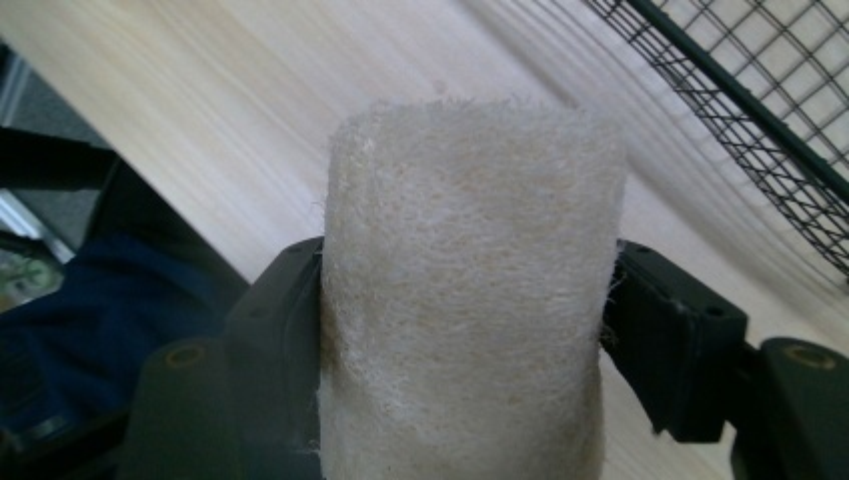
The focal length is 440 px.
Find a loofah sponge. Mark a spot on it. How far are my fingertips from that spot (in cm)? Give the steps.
Where the fingertips would meet: pixel (458, 265), depth ≈ 11.2 cm
Loofah sponge: pixel (475, 195), depth ≈ 6.7 cm
Ahead = object depth − fingertip depth = 6.7 − 11.2 = -4.5 cm
Right of the fingertips ≈ -0.1 cm
Down from the fingertips ≈ -1.3 cm
Straight-line distance = √(ahead² + right² + down²) = √((-4.5)² + (-0.1)² + (-1.3)²) = 4.7 cm
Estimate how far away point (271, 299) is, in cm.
7.3
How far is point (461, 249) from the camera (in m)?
0.069
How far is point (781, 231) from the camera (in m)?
0.178
